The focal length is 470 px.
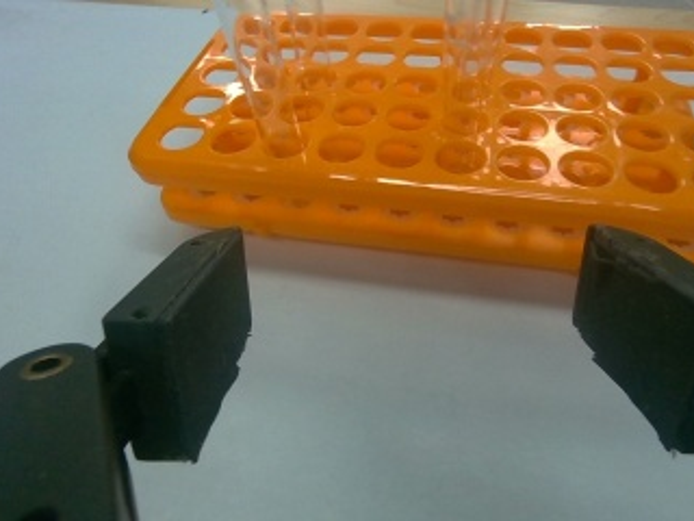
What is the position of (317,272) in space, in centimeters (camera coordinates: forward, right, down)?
(20.8, -1.2, 0.5)

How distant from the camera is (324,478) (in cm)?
15.6

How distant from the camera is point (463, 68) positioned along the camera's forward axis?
204 mm

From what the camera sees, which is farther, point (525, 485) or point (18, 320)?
point (18, 320)

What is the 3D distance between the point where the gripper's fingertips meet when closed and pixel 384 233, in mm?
80

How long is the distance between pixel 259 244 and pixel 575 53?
17.0cm

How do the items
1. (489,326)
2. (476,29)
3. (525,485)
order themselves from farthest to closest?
(476,29) → (489,326) → (525,485)

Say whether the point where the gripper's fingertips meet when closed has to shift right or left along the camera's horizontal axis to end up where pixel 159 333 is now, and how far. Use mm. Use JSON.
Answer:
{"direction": "left", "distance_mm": 43}

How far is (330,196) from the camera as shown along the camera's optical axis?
179 mm

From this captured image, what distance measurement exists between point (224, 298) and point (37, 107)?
0.300 meters

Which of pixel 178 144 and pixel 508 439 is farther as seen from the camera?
pixel 178 144

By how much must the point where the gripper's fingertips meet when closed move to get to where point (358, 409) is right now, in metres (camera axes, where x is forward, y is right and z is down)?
(0.057, -0.012, 0.047)

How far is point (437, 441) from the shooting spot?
15.9 cm

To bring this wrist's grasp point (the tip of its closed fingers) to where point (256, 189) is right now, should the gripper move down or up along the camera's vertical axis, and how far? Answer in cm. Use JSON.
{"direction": "up", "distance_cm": 3.4}

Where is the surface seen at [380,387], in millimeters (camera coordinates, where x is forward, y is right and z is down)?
(173, 13, 47)

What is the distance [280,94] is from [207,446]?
0.462 ft

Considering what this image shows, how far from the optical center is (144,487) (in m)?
0.160

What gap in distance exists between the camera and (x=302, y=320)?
0.194 meters

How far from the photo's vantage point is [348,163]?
0.177 m

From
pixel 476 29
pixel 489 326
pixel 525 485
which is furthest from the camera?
pixel 476 29

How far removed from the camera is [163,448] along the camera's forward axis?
75 millimetres

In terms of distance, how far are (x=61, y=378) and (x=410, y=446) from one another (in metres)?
0.121

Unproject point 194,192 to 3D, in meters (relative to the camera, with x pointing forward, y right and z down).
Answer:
(0.205, -0.065, -0.029)

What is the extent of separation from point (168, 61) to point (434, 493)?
1.037 feet

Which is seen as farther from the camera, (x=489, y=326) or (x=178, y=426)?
(x=489, y=326)

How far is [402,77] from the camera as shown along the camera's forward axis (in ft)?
0.687

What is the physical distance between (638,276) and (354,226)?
0.404ft
